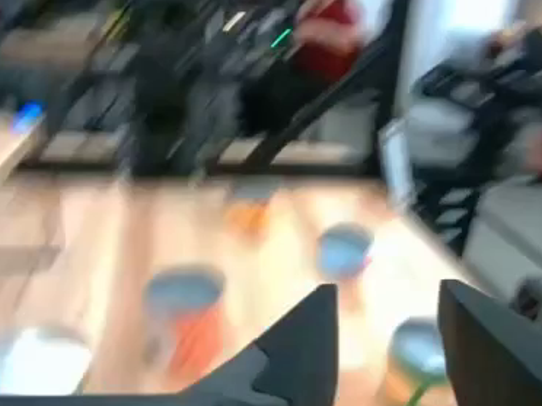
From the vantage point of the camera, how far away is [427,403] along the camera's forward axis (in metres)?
0.34

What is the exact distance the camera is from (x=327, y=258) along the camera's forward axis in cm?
56.4

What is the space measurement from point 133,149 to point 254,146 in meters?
0.18

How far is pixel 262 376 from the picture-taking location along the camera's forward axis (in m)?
0.06

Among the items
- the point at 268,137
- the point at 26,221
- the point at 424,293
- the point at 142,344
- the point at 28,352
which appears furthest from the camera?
the point at 268,137

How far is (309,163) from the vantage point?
0.79 metres

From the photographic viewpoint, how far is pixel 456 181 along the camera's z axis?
2.707 feet

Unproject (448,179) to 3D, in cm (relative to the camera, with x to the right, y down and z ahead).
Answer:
(32.2, -4.3, 82.6)

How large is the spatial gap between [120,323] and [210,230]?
7.79 inches

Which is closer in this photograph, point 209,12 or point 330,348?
point 330,348

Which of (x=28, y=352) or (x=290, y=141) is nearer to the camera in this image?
(x=28, y=352)

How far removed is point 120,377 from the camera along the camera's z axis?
1.249 ft

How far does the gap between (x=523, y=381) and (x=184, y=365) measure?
36.7 centimetres

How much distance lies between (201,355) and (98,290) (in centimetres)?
14.5

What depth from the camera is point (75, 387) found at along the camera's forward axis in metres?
0.25

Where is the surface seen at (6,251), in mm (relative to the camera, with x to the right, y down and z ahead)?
(-272, 51, 534)

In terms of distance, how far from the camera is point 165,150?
0.73 m

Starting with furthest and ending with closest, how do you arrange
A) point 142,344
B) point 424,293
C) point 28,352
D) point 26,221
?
point 26,221
point 424,293
point 142,344
point 28,352

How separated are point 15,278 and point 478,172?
2.329ft

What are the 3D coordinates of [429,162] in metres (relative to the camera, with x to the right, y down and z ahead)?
(0.283, -0.074, 0.818)

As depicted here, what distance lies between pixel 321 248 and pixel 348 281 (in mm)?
71

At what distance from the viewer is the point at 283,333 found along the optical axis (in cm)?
7.7

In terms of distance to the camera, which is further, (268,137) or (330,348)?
(268,137)
